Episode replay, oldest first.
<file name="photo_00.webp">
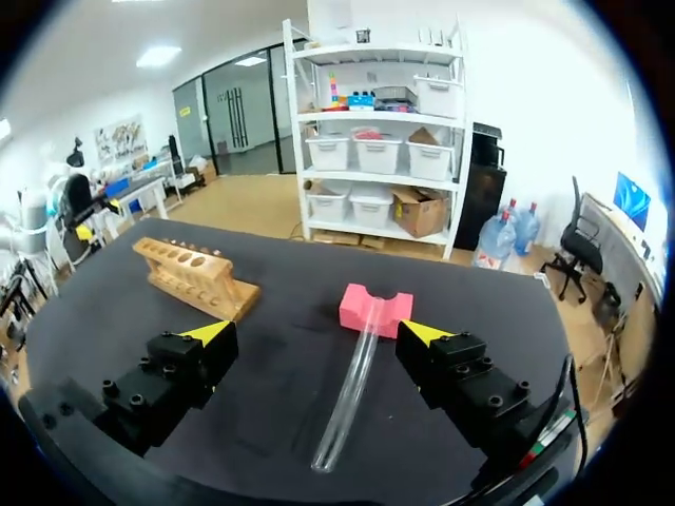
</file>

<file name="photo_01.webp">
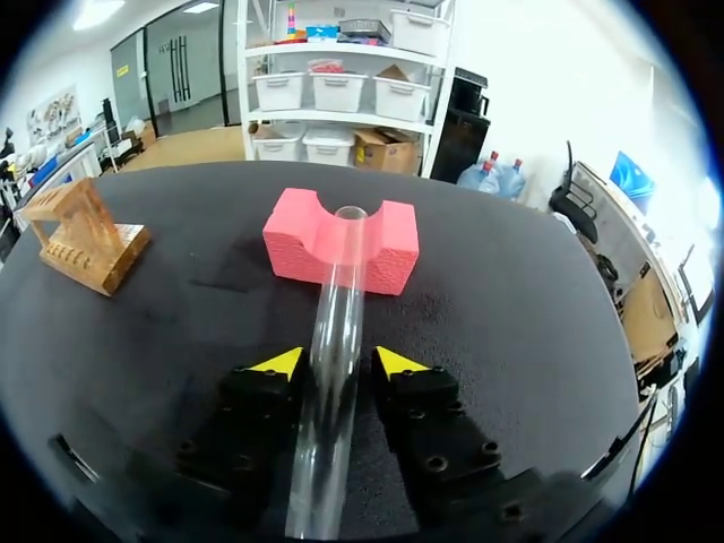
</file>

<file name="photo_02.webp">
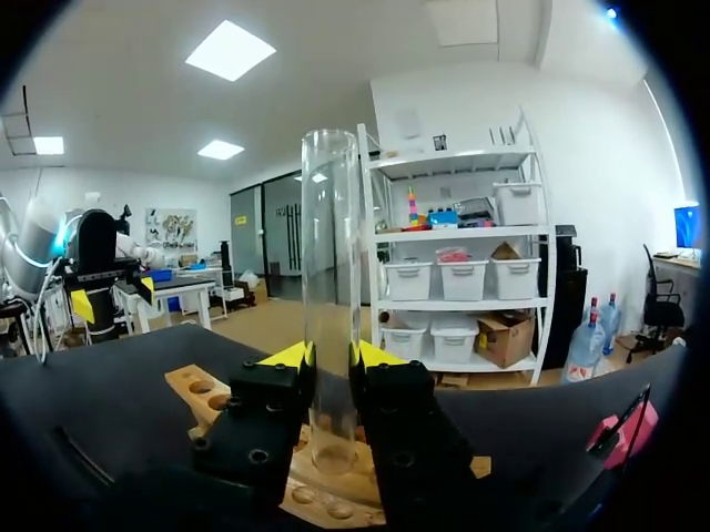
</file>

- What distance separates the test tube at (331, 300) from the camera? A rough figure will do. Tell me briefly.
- About 10 cm from the camera.
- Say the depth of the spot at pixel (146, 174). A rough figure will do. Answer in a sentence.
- It's about 349 cm away.
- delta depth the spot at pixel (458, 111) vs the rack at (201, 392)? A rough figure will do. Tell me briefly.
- Estimated 135 cm.
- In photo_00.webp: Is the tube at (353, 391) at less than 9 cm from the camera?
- no
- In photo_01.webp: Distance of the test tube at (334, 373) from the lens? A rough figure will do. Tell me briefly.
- 9 cm from the camera.
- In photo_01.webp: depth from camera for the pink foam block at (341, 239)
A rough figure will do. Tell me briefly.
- Roughly 13 cm.
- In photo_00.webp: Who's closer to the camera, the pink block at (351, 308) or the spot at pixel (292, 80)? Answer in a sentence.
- The nearer one is the pink block at (351, 308).
